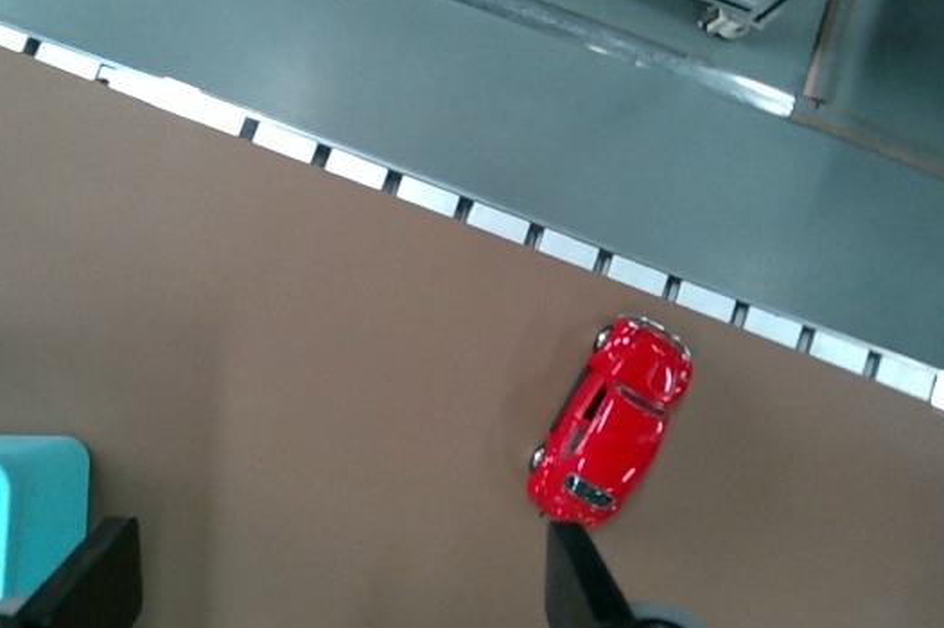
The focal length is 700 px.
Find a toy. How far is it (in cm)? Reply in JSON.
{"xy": [611, 418], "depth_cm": 32.2}
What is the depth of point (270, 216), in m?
0.35
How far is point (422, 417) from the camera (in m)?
0.35
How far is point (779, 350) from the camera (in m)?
0.37
